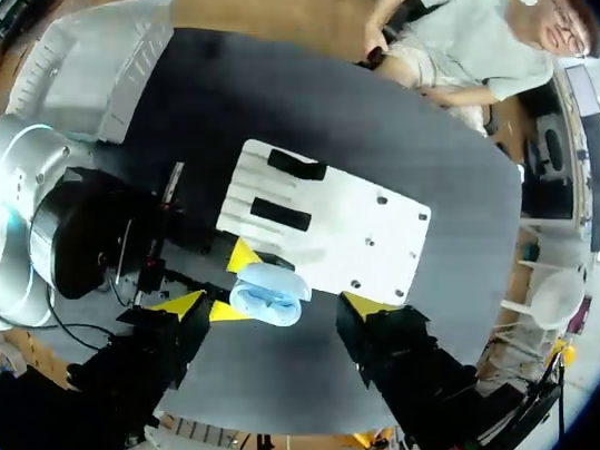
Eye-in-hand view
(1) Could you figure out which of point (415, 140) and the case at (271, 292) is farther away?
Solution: Point (415, 140).
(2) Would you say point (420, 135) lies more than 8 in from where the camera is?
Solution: Yes.
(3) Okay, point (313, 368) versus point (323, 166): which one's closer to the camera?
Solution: Point (323, 166).
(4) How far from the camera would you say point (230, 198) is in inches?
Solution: 11.0 in.
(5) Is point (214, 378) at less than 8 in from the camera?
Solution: No.
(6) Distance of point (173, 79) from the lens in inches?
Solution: 10.2 in.
